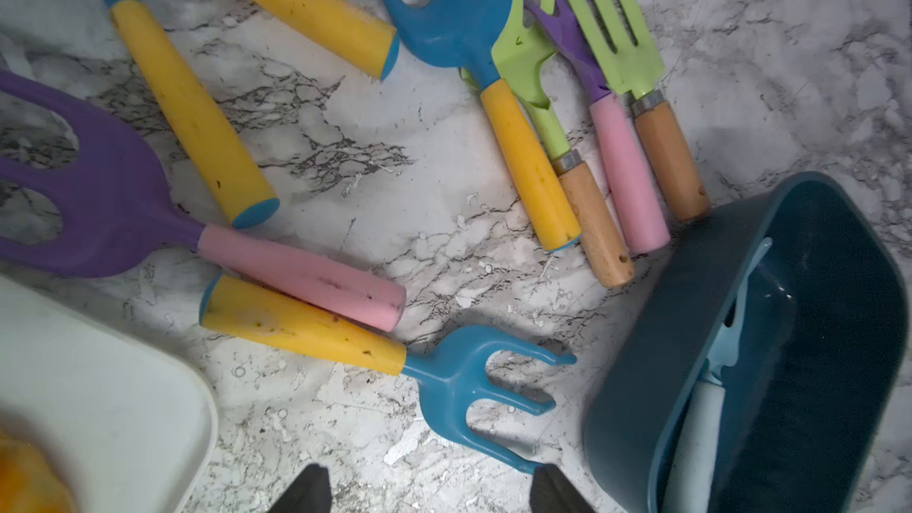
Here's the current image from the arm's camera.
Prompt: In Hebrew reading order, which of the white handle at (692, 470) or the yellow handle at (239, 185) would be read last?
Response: the yellow handle

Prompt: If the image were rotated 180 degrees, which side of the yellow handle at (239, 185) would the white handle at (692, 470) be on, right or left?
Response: left

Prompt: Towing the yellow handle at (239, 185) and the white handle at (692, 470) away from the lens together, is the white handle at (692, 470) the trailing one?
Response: no

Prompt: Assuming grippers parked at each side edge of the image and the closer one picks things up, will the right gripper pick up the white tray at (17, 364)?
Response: no

